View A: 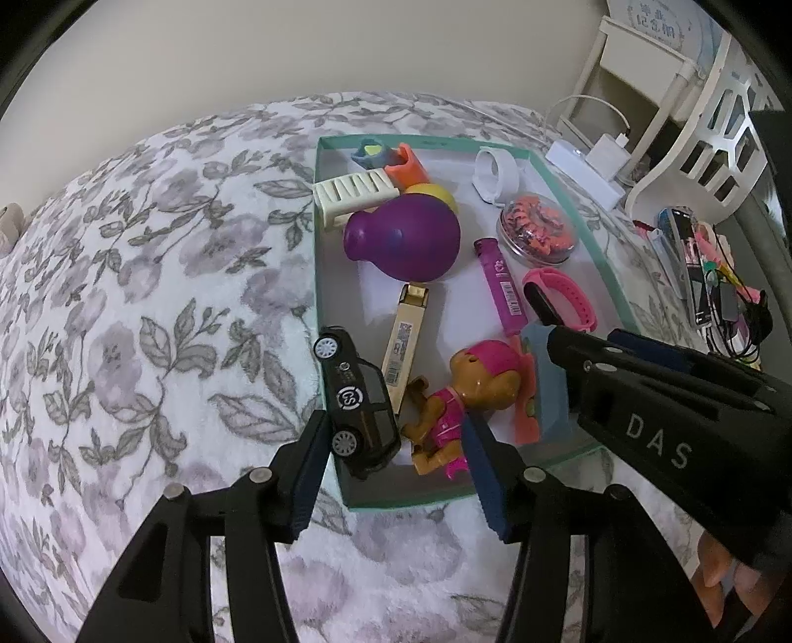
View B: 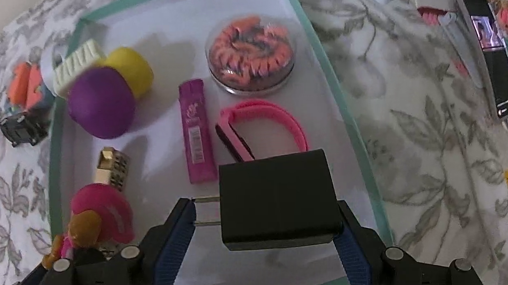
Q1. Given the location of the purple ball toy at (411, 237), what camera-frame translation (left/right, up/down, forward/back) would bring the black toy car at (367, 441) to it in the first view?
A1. right 20 millimeters, then up 96 millimeters, then forward 55 millimeters

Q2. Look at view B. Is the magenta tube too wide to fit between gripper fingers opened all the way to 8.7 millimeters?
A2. yes

